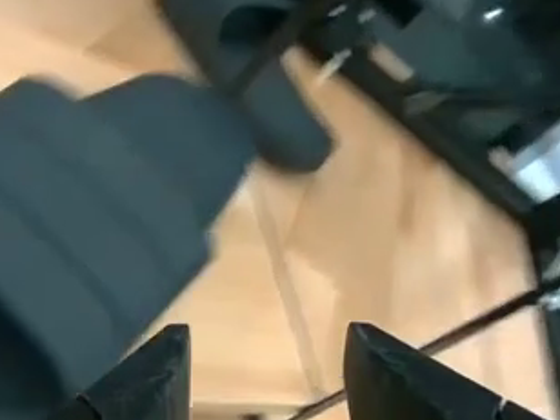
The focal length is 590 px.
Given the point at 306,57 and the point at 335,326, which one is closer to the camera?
the point at 335,326

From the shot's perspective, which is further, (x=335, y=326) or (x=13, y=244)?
(x=335, y=326)

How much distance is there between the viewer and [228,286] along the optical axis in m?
0.276

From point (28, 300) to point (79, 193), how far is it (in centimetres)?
3.9

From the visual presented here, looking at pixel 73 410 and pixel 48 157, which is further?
pixel 48 157

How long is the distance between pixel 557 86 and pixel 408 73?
486 millimetres

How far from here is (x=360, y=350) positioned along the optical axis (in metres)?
0.094

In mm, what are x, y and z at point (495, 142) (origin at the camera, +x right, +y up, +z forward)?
(259, 81, 768)

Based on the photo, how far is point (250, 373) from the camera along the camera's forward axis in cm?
25.3

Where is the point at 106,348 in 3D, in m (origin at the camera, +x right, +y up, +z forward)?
(-0.046, -0.037, 0.150)

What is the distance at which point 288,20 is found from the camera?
0.503 meters

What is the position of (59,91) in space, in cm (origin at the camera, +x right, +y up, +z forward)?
(-7.2, 3.9, 18.6)

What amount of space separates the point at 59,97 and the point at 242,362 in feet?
0.443

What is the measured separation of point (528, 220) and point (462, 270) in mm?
201

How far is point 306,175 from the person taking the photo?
0.482 m

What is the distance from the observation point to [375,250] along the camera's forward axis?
483 mm

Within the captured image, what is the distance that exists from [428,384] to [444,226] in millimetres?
539

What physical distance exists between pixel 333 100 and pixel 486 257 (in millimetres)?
219

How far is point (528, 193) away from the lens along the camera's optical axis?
747 millimetres

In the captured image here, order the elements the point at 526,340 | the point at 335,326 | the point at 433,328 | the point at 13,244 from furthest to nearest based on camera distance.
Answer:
the point at 526,340, the point at 433,328, the point at 335,326, the point at 13,244

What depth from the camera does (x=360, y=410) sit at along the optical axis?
0.089m

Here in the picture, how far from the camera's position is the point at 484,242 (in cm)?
64.0

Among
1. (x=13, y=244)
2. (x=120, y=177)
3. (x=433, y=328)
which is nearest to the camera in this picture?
(x=13, y=244)
